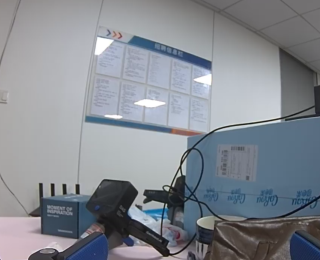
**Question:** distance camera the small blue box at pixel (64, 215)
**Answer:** about 63.7 cm

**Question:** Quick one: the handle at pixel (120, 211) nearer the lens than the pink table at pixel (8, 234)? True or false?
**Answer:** true

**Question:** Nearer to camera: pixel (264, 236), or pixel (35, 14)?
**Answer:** pixel (264, 236)

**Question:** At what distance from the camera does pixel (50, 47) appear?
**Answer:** about 190.4 cm

